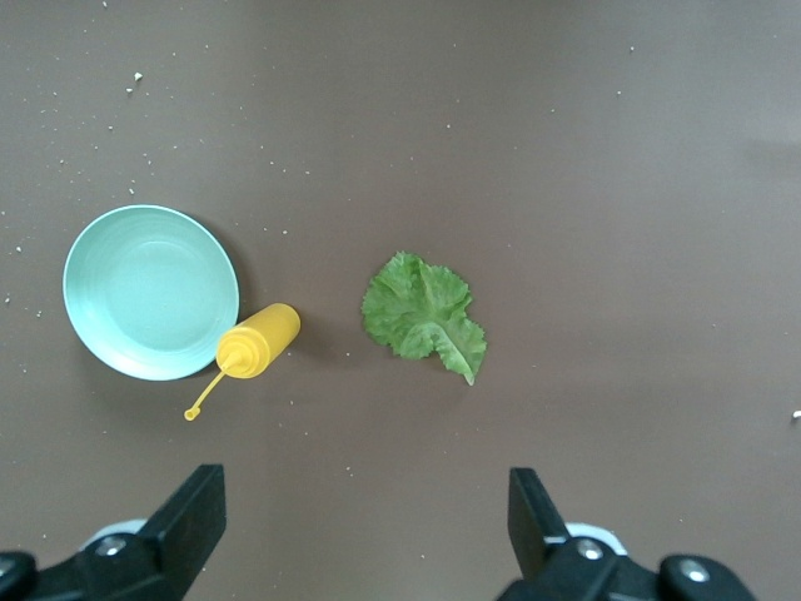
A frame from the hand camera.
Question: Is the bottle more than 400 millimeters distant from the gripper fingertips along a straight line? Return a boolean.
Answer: false

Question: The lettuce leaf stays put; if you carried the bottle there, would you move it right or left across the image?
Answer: right

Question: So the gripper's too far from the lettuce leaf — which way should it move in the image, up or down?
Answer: up

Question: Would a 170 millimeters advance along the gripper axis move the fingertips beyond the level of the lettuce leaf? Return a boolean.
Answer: false

